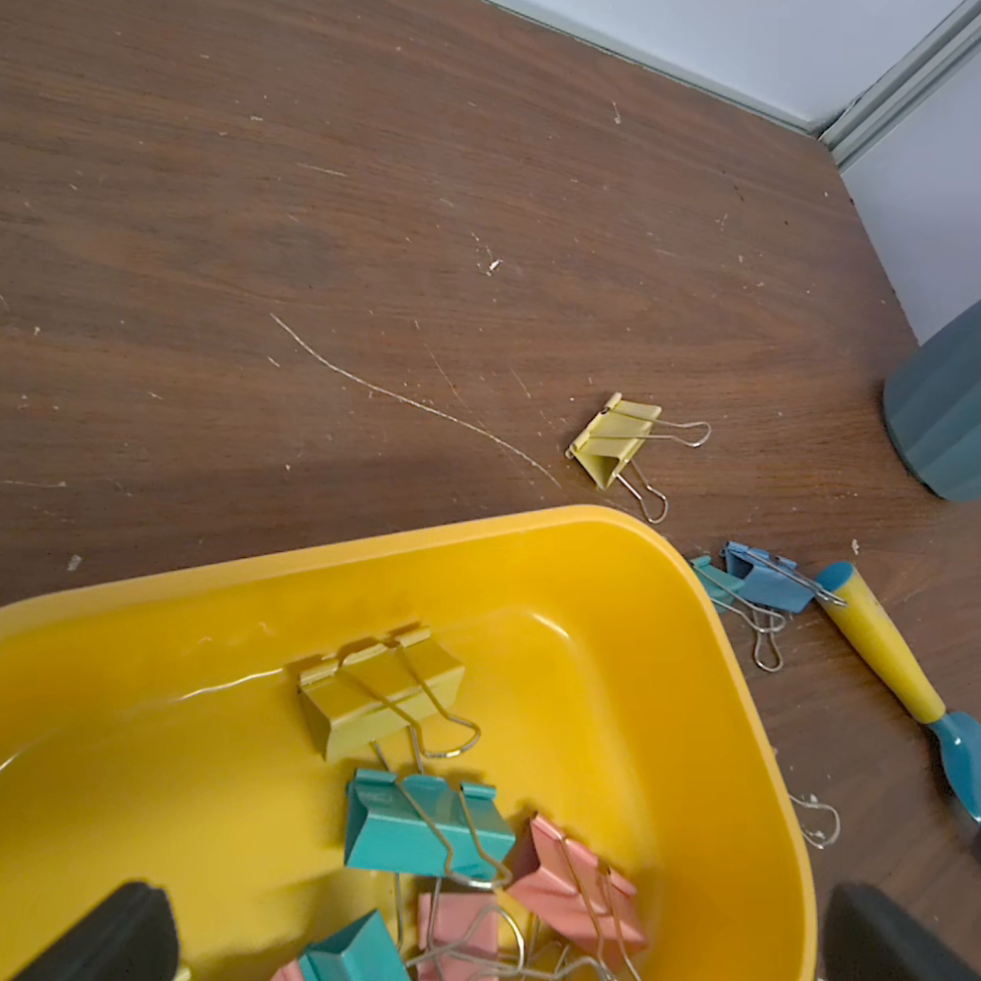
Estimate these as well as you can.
I'm curious how long the clips is.
(1) 4 inches
(2) 2 inches
(3) 9 inches
(4) 1 inch
2
depth from camera for the clips
(1) 8 inches
(2) 15 inches
1
